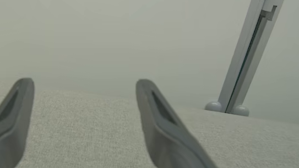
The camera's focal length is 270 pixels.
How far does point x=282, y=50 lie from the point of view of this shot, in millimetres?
736 mm.
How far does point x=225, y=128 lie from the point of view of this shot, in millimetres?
424 mm.
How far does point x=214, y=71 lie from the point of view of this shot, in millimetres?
753 mm.
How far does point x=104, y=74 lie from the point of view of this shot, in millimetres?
745 mm.
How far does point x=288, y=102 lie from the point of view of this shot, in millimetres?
801 mm.
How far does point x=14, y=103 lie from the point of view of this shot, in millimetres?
81 mm.
